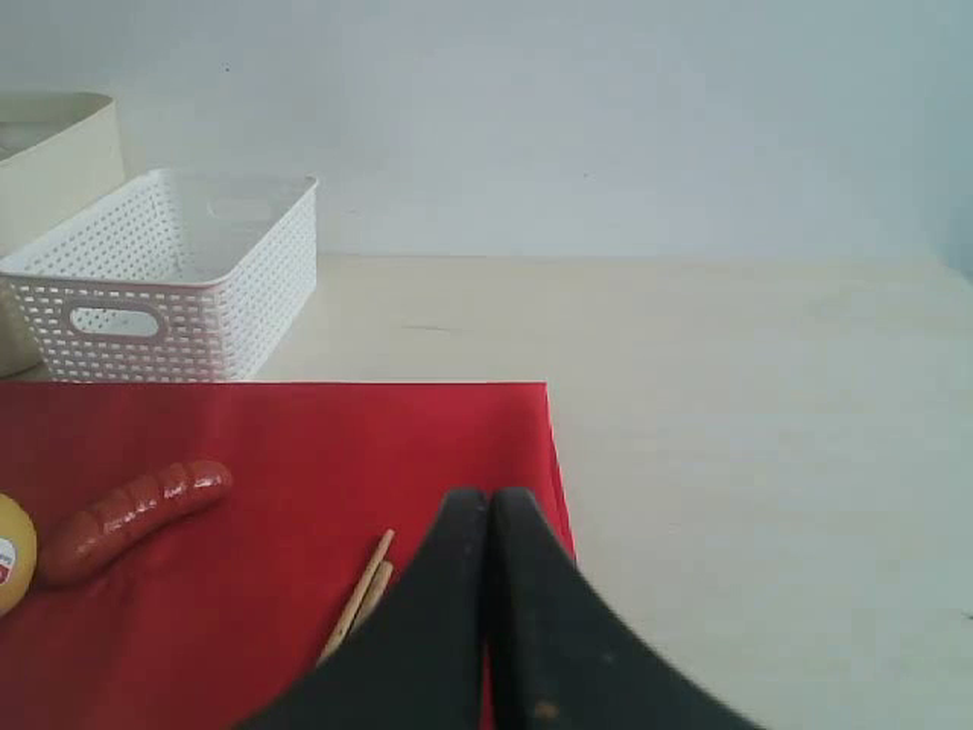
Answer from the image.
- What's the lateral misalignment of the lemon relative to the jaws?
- 200 mm left, roughly.
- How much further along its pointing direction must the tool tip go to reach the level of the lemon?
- 179 mm ahead.
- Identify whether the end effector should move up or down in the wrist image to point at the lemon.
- Move down in the image.
